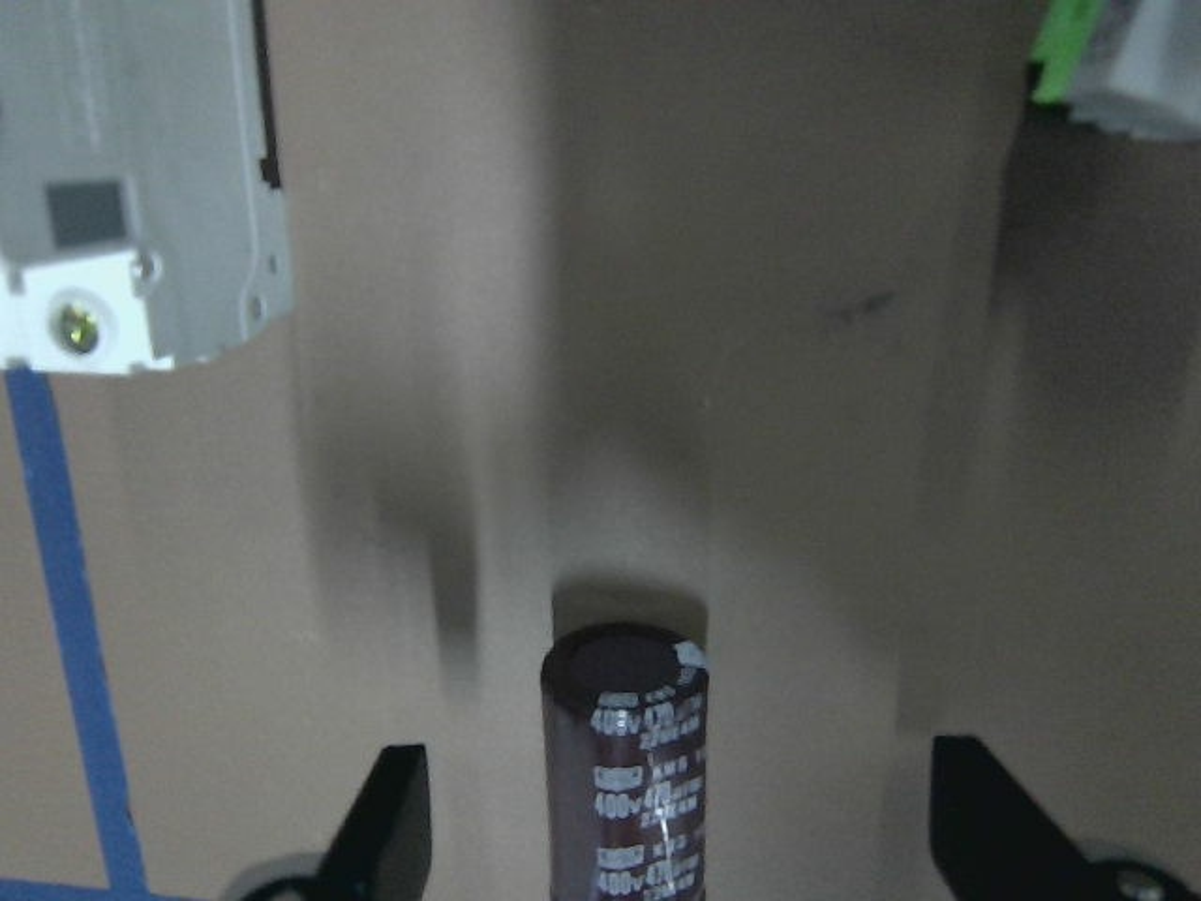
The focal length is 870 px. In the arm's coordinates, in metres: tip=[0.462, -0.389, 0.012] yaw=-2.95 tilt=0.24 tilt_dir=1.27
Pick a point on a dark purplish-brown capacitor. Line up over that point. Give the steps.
Dark purplish-brown capacitor: pixel (623, 684)
Where the gripper would land: (672, 765)
Offset right in the picture ≈ -0.009 m
Offset up in the picture ≈ 0.022 m
Picture right, in the arm's axes = (cos(yaw), sin(yaw)) = (cos(-2.95), sin(-2.95)) = (-0.982, -0.190)
Picture up, in the arm's axes = (-sin(yaw), cos(yaw)) = (0.190, -0.982)
Move = offset right * picture right + offset up * picture up = -0.009 * (-0.982, -0.190) + 0.022 * (0.190, -0.982) = (0.013, -0.020) m
Target = tip + move = (0.462, -0.389) + (0.013, -0.020) = (0.475, -0.409) m
Length of the move = sqrt(0.013^2 + (-0.020)^2) = 0.024 m
Lined up before the move (within 0.02 m)? 0.024 >= 0.02, so no
